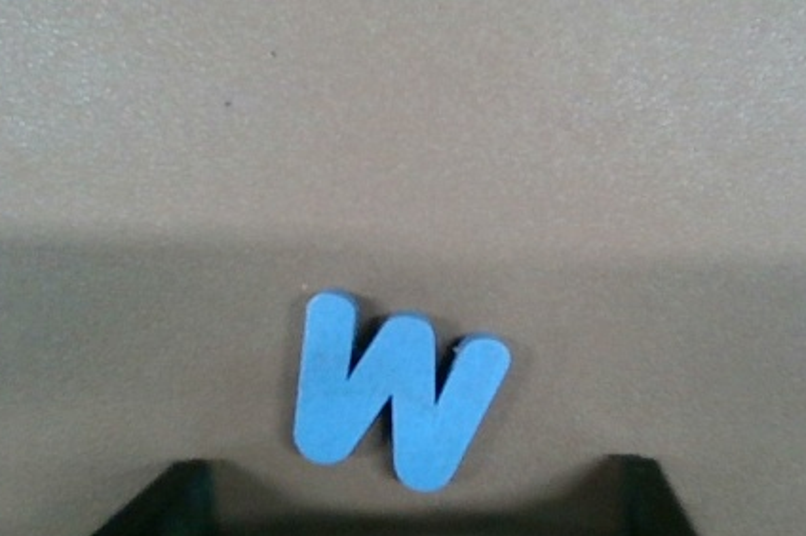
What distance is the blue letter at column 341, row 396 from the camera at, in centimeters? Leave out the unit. 13.4
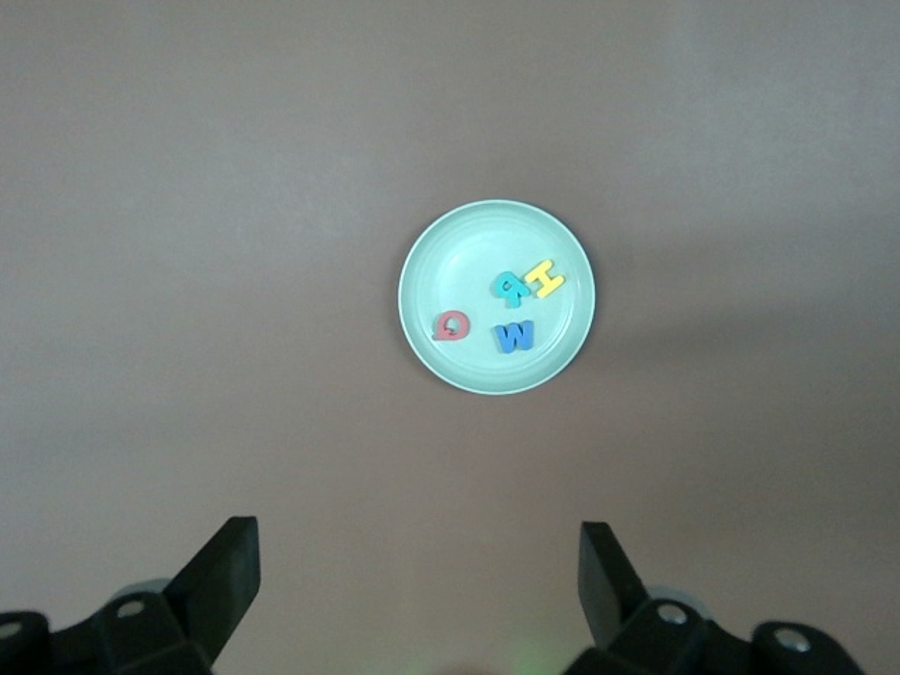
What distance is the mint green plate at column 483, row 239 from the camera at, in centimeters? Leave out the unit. 56.2
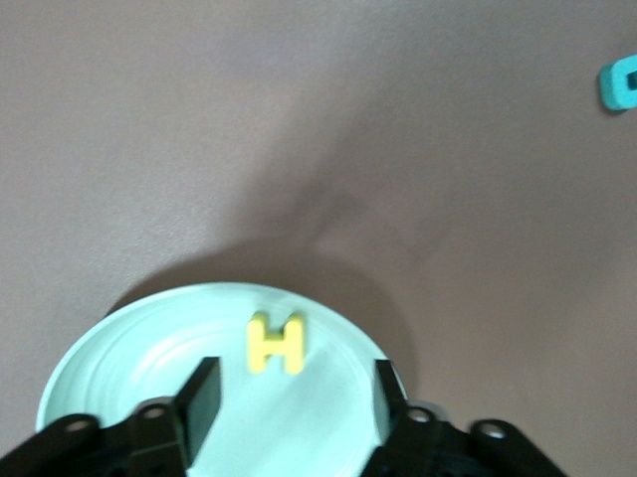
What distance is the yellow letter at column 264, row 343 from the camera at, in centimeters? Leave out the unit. 20.6
